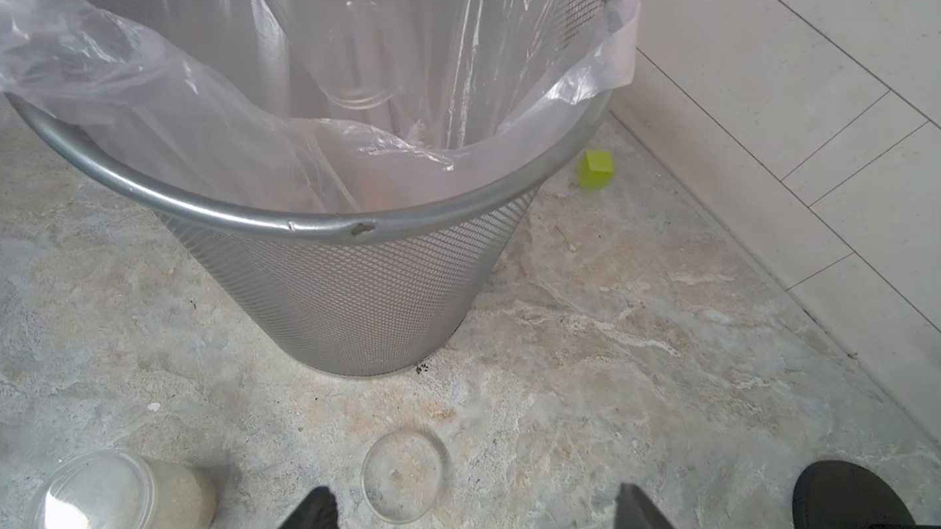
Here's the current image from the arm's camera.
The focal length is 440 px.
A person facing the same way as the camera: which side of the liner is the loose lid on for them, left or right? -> right
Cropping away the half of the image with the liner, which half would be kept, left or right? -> right
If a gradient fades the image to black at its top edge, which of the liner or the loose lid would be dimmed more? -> the liner
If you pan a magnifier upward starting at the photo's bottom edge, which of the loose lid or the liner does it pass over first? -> the loose lid
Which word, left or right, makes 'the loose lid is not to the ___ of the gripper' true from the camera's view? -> right
